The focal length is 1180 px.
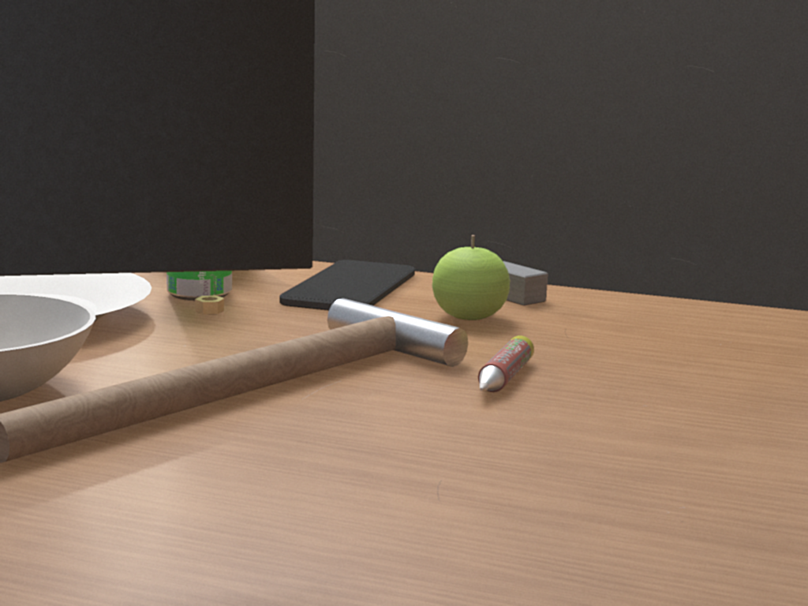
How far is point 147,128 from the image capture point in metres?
0.511

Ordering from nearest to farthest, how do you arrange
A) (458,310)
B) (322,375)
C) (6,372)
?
(6,372), (322,375), (458,310)

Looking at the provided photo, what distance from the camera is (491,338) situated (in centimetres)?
87.3

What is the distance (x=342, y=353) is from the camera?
0.778m

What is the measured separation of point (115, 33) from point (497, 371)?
13.42 inches

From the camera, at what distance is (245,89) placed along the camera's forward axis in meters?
0.517

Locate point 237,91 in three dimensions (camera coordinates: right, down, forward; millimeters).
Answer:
(-73, -92, 516)

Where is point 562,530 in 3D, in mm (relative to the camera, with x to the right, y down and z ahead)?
(74, 107, 554)

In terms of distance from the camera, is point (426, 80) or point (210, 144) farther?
point (426, 80)

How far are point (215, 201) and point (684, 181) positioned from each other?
843 millimetres

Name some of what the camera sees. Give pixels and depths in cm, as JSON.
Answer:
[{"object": "nut", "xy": [209, 304], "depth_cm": 91.4}, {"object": "hammer", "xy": [229, 377], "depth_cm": 70.8}]

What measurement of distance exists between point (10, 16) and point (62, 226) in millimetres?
89

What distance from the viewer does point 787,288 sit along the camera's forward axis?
1261mm

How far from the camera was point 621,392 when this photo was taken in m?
0.756

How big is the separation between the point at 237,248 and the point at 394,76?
853 mm

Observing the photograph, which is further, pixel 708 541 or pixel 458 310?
pixel 458 310

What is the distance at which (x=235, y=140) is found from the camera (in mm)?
521

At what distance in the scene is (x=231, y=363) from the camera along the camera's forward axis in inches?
28.15
